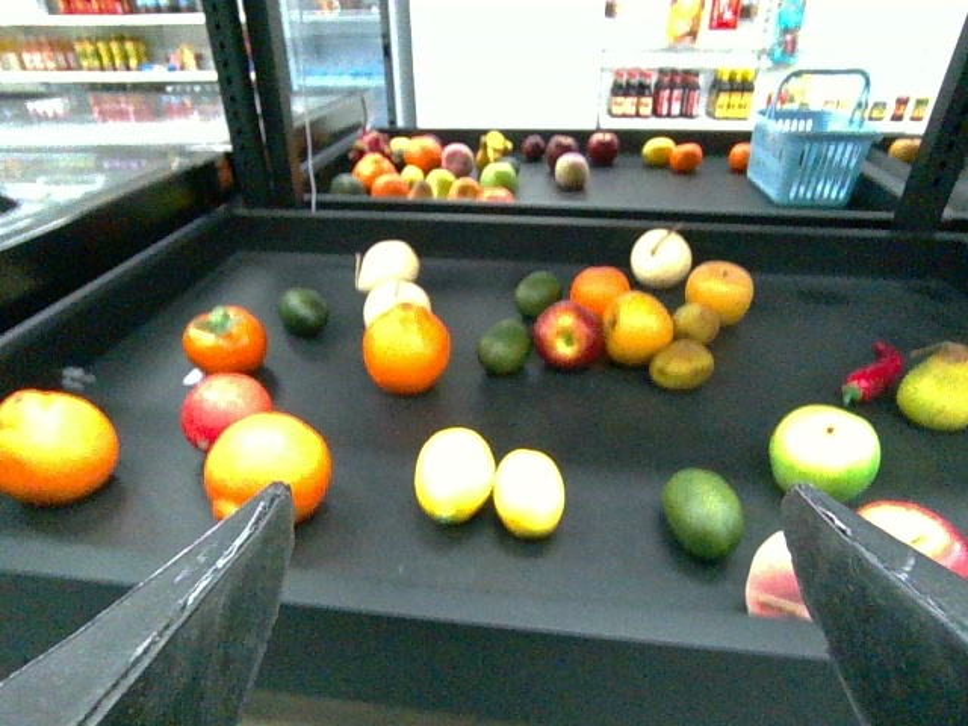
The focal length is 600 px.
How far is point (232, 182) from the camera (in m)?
1.213
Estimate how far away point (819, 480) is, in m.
0.489
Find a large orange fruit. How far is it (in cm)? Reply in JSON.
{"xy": [266, 460], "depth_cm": 45.9}
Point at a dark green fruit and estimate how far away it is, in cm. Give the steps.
Pixel: (704, 511)
Opposite edges: (682, 470), (725, 557)
Size in pixels = √((725 − 682)² + (557 − 470)²) = 97 px
True size ≈ 7.5 cm
Distance = focal length × true size / size in pixels = 600 × 7.5 / 97 = 46.4 cm
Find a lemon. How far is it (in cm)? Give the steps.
Pixel: (530, 490)
Opposite edges: (528, 449), (528, 539)
Size in pixels = 539 − 449 = 90 px
True size ≈ 7.5 cm
Distance = focal length × true size / size in pixels = 600 × 7.5 / 90 = 50.0 cm
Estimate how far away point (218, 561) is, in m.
0.077
